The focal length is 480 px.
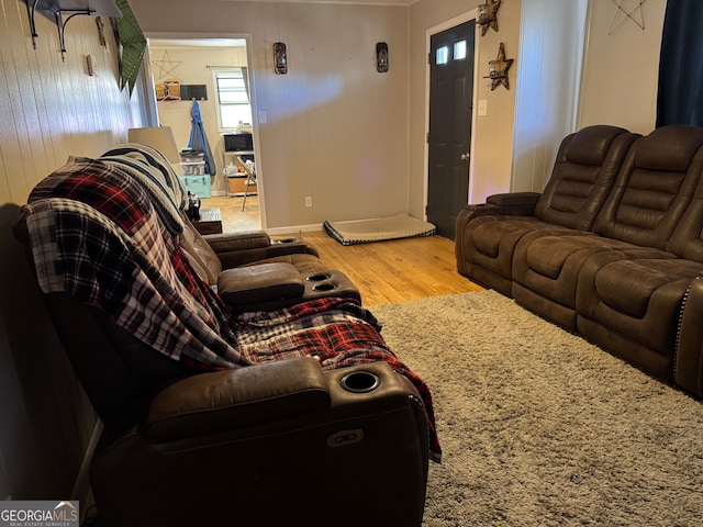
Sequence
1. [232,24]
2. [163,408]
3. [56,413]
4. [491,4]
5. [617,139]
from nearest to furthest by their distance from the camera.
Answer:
[163,408]
[56,413]
[617,139]
[491,4]
[232,24]

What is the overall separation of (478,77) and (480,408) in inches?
122

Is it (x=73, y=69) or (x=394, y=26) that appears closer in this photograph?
(x=73, y=69)

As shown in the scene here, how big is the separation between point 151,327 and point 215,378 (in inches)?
7.5

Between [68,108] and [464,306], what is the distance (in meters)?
2.40

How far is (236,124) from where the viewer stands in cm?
859

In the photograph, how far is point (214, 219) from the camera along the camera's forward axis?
3.47 metres

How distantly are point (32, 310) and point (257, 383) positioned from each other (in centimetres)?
68

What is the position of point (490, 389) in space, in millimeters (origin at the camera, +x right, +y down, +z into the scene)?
(630, 570, 2166)

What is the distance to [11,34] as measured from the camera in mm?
1297

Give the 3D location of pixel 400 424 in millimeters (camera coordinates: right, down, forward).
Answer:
(118, 390, 1158)

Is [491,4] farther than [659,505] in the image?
Yes

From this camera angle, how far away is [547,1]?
3.57 metres

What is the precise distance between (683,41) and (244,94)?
279 inches

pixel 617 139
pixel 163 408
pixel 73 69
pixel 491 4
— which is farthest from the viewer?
pixel 491 4

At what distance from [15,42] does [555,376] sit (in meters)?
2.41

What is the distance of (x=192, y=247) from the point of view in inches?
86.6

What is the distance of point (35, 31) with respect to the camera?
1482 mm

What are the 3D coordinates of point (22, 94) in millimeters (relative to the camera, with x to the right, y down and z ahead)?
(-916, -469, 1331)

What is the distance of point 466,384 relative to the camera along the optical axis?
2.21m

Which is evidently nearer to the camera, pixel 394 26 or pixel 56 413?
pixel 56 413

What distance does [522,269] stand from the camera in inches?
117

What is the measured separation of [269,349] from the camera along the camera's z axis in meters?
1.58
